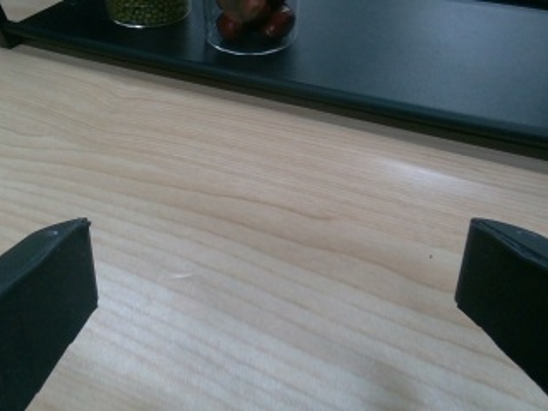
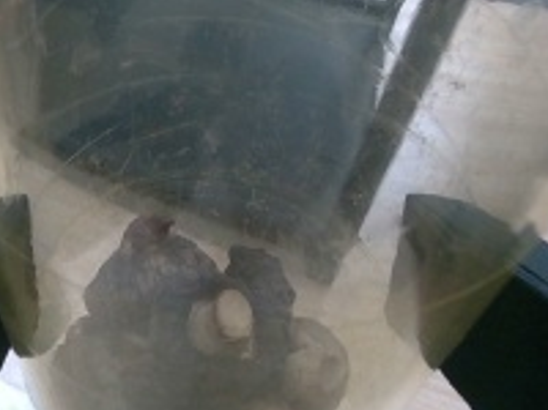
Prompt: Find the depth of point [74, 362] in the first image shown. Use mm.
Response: 112

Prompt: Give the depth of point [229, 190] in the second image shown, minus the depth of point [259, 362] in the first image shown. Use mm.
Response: -66

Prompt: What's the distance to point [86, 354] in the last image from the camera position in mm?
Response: 65

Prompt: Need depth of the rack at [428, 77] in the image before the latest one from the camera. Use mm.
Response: 227

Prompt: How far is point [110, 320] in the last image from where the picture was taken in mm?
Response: 61

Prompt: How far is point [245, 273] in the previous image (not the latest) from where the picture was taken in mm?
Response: 138

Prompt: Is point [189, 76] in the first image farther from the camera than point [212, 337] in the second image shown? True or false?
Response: true

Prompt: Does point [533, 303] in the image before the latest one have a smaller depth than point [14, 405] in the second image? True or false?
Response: true

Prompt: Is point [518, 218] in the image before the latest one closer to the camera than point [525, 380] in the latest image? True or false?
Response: false

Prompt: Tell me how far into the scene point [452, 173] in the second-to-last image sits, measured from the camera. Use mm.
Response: 181

